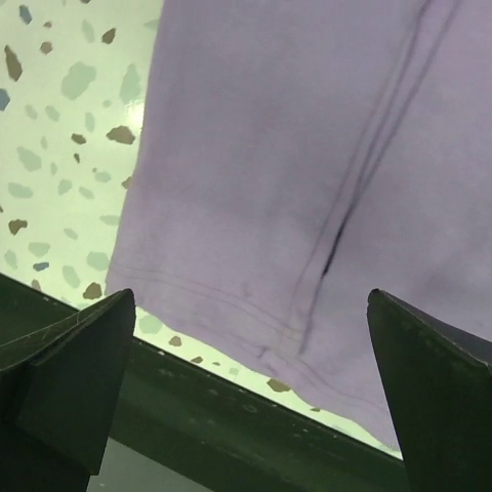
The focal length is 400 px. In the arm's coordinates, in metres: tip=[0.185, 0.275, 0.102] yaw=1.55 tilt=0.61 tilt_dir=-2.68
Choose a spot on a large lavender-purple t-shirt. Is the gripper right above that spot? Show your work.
Large lavender-purple t-shirt: pixel (328, 124)
Where the gripper would land: (302, 231)
Error right in the picture ≈ 0.012 m
Error up in the picture ≈ 0.059 m
Picture right, in the arm's axes = (cos(yaw), sin(yaw)) = (cos(1.55), sin(1.55)) = (0.021, 1.000)
Picture up, in the arm's axes = (-sin(yaw), cos(yaw)) = (-1.000, 0.021)
Move = error right × picture right + error up × picture up = 0.012 × (0.021, 1.000) + 0.059 × (-1.000, 0.021) = (-0.059, 0.013) m
Goal = tip + move = (0.185, 0.275) + (-0.059, 0.013) = (0.126, 0.288) m
Length of the move = √((-0.059)² + 0.013²) = 0.060 m
Lined up (within 0.02 m)? 0.060 ≥ 0.02, so no
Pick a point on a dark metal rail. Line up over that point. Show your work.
Dark metal rail: pixel (175, 409)
Where the gripper would land: (302, 231)
Error right in the picture ≈ -0.093 m
Error up in the picture ≈ -0.153 m
Picture right, in the arm's axes = (cos(yaw), sin(yaw)) = (cos(1.55), sin(1.55)) = (0.021, 1.000)
Picture up, in the arm's axes = (-sin(yaw), cos(yaw)) = (-1.000, 0.021)
Move = error right × picture right + error up × picture up = -0.093 × (0.021, 1.000) + (-0.153) × (-1.000, 0.021) = (0.151, -0.096) m
Goal = tip + move = (0.185, 0.275) + (0.151, -0.096) = (0.336, 0.179) m
Length of the move = √(0.151² + (-0.096)²) = 0.179 m
Lined up before moving (within 0.02 m)? 0.179 ≥ 0.02, so no
